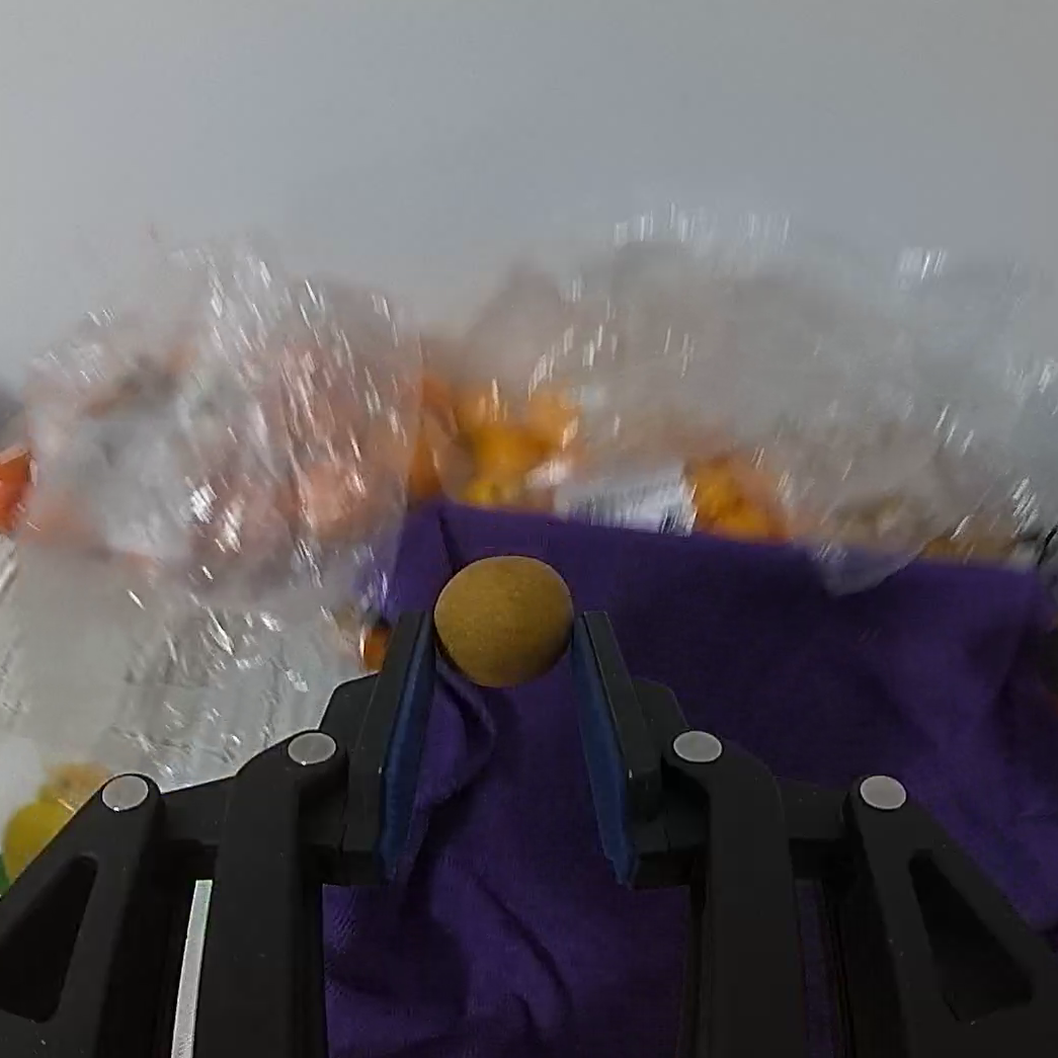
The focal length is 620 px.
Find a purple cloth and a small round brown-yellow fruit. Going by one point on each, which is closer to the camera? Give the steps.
Purple cloth: at (502, 959), depth ≈ 14.3 cm
Small round brown-yellow fruit: at (502, 617), depth ≈ 11.8 cm
Compare the depths: 11.8 < 14.3
Closer: small round brown-yellow fruit
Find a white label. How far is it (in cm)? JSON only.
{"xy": [654, 502], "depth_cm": 25.7}
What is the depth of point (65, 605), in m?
0.217
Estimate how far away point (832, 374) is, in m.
0.270
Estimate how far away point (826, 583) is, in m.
0.230
